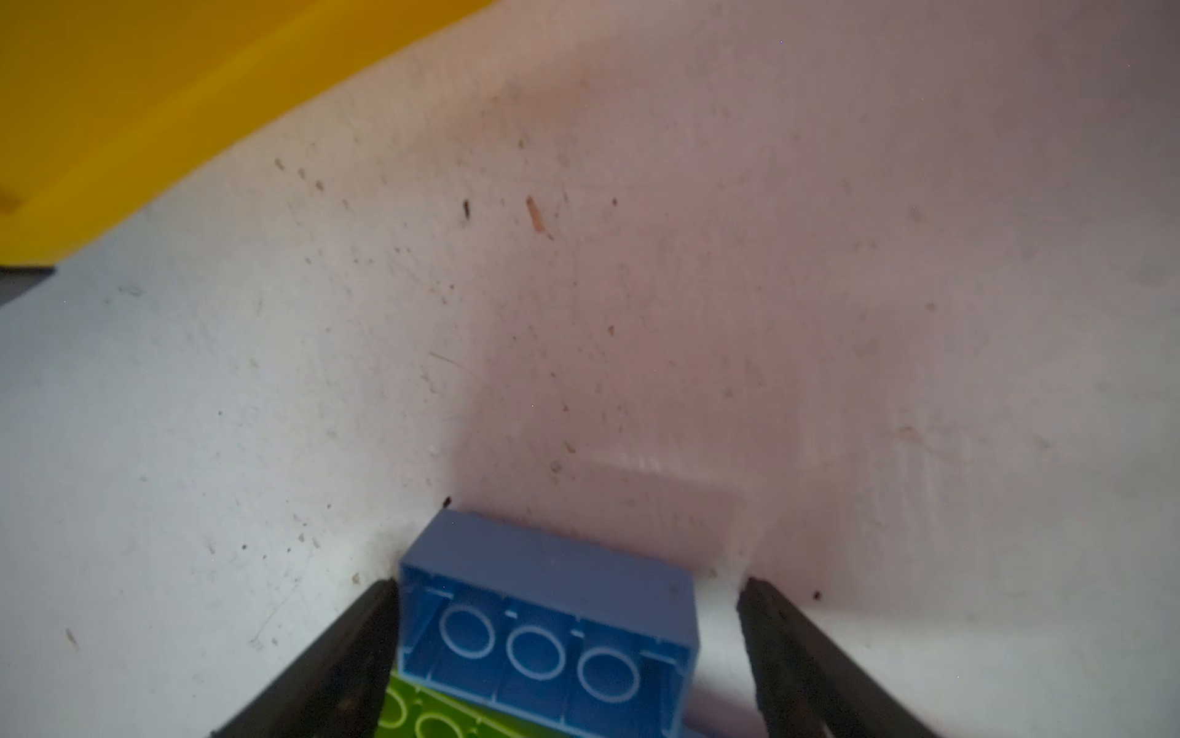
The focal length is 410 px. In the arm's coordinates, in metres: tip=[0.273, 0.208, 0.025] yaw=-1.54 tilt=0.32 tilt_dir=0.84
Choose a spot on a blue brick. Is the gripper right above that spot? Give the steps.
Blue brick: pixel (550, 626)
Going straight down, the gripper lands at: (561, 603)
Gap right in the picture: about 0.000 m
Gap up in the picture: about 0.001 m
Picture right, in the arm's axes = (cos(yaw), sin(yaw)) = (cos(-1.54), sin(-1.54)) = (0.031, -1.000)
Picture up, in the arm's axes = (-sin(yaw), cos(yaw)) = (1.000, 0.031)
Move = gap right * picture right + gap up * picture up = 0.000 * (0.031, -1.000) + 0.001 * (1.000, 0.031) = (0.001, 0.000) m
New position = tip + move = (0.273, 0.208) + (0.001, 0.000) = (0.274, 0.208) m
Length of the move = sqrt(0.001^2 + 0.000^2) = 0.001 m
Lined up (within 0.02 m)? 0.001 < 0.02, so yes
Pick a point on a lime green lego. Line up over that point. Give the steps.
Lime green lego: pixel (420, 713)
Going straight down, the gripper lands at: (561, 603)
Gap right in the picture: about -0.035 m
Gap up in the picture: about -0.034 m
Picture right, in the arm's axes = (cos(yaw), sin(yaw)) = (cos(-1.54), sin(-1.54)) = (0.031, -1.000)
Picture up, in the arm's axes = (-sin(yaw), cos(yaw)) = (1.000, 0.031)
Move = gap right * picture right + gap up * picture up = -0.035 * (0.031, -1.000) + (-0.034) * (1.000, 0.031) = (-0.035, 0.034) m
New position = tip + move = (0.273, 0.208) + (-0.035, 0.034) = (0.238, 0.242) m
Length of the move = sqrt((-0.035)^2 + 0.034^2) = 0.049 m
Lined up to begin with (within 0.02 m)? 0.049 >= 0.02, so no
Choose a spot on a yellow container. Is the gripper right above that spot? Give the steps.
Yellow container: pixel (133, 83)
Going straight down, the gripper lands at: (561, 603)
Gap right in the picture: about -0.058 m
Gap up in the picture: about 0.095 m
Picture right, in the arm's axes = (cos(yaw), sin(yaw)) = (cos(-1.54), sin(-1.54)) = (0.031, -1.000)
Picture up, in the arm's axes = (-sin(yaw), cos(yaw)) = (1.000, 0.031)
Move = gap right * picture right + gap up * picture up = -0.058 * (0.031, -1.000) + 0.095 * (1.000, 0.031) = (0.093, 0.061) m
New position = tip + move = (0.273, 0.208) + (0.093, 0.061) = (0.366, 0.269) m
Length of the move = sqrt(0.093^2 + 0.061^2) = 0.111 m
Lined up (within 0.02 m)? 0.111 >= 0.02, so no
